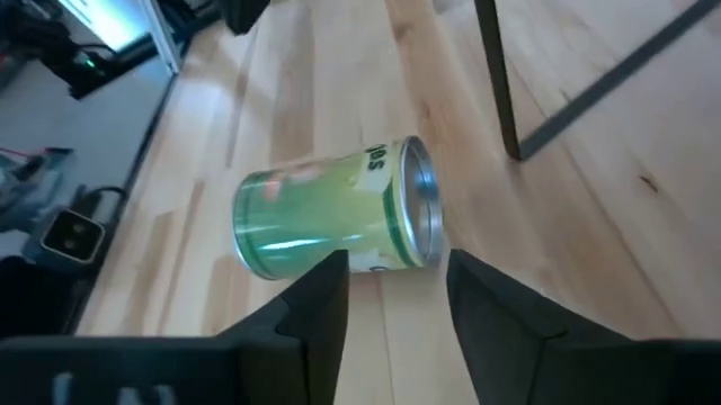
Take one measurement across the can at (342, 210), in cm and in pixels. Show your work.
Real size ≈ 11.2 cm
Edge pixels: (233, 224), (438, 199)
Apparent size = √((438 - 233)² + (224 - 199)²) = 207 px
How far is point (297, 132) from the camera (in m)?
0.33
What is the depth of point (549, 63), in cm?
24.9
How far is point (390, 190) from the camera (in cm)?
16.4
